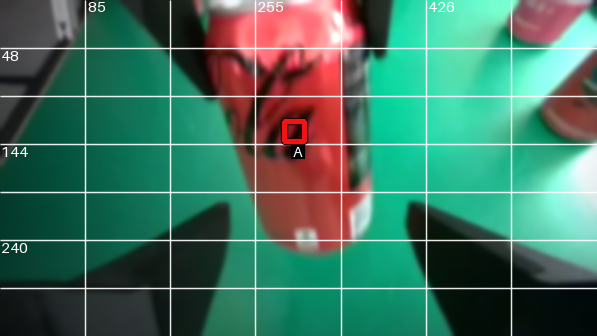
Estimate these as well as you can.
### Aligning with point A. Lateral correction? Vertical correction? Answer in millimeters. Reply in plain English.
Go 11 mm left and 30 mm up.

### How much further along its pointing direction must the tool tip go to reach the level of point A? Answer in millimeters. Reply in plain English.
Roughly 9 mm.

